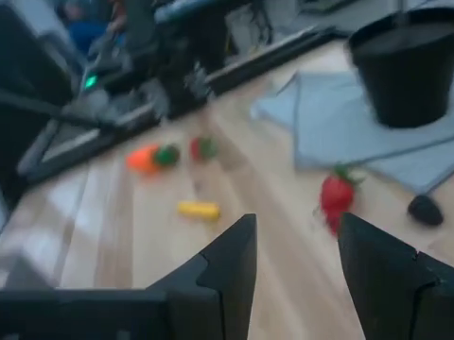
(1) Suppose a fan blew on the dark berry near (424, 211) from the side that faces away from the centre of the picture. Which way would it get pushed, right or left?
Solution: left
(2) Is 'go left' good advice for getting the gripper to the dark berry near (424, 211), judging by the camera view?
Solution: no
